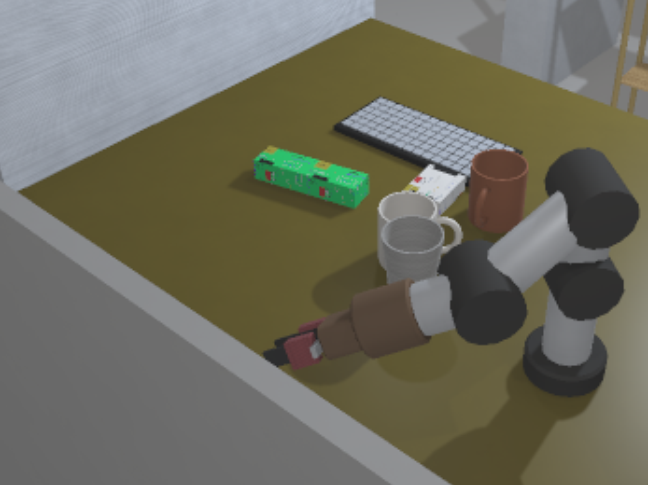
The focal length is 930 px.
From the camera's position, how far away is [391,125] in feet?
5.25

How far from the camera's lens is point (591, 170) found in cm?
96.8

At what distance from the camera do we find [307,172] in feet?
4.78

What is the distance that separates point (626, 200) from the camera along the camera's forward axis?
0.95 m

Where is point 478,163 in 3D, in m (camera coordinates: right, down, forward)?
(0.233, -0.119, 1.384)

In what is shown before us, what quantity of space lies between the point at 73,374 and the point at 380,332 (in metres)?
0.35

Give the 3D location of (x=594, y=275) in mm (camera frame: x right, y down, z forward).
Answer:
(297, 36, 1007)

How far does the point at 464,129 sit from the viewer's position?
1.58 metres

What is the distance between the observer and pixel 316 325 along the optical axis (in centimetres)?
107.2

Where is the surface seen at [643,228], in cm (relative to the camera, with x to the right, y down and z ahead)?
(47.9, -2.1, 137.1)

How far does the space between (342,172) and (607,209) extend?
1.872 ft

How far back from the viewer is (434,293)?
98.2 cm

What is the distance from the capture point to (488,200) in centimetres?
134.6

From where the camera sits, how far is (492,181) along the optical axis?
4.344ft

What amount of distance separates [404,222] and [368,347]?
27.5 cm
